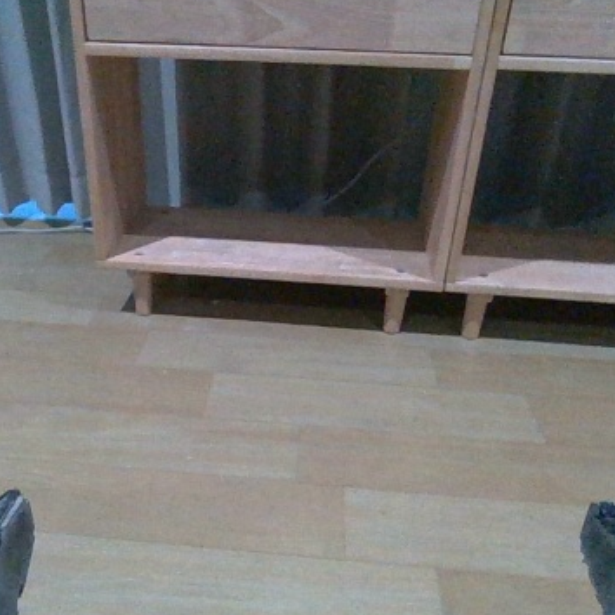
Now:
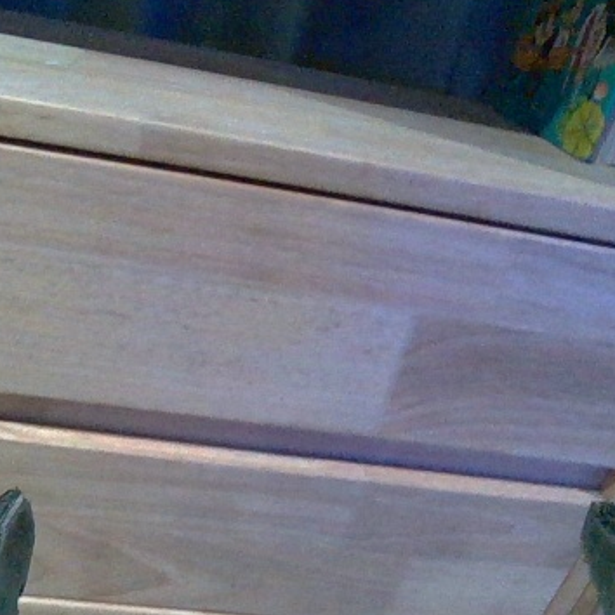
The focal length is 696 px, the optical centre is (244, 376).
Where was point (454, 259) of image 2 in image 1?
out of view
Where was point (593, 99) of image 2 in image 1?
out of view
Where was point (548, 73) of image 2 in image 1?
out of view
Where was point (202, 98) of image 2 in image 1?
out of view
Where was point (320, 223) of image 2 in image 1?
out of view
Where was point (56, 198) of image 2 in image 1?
out of view
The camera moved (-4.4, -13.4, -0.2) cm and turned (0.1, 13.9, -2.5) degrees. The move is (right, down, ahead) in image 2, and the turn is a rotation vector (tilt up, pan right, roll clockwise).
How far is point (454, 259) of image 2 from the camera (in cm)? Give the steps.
In image 1: out of view, so can't triangulate
Depth ≈ 33.3 cm
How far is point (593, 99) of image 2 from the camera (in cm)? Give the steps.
In image 1: out of view, so can't triangulate
Depth ≈ 41.5 cm
